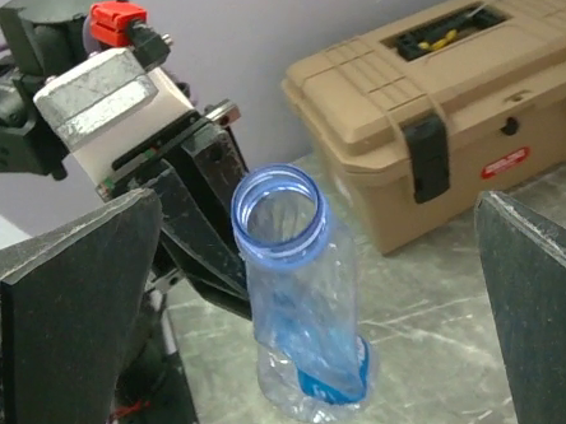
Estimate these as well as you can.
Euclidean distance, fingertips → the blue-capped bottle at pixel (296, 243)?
Estimated at 0.036 m.
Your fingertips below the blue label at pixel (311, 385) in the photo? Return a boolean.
False.
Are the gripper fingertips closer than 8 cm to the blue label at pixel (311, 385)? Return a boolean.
False
